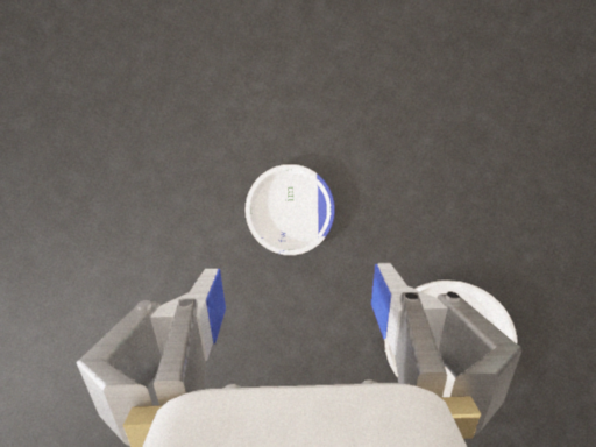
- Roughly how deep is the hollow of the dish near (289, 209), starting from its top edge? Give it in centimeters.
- 0.9 centimetres
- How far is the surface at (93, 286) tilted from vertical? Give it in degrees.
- 90 deg
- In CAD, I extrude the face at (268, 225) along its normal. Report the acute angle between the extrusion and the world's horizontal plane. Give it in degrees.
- 90 deg
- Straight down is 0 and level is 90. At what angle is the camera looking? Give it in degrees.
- 8 deg
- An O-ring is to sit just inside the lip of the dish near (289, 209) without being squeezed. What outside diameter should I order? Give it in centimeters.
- 6.4 centimetres
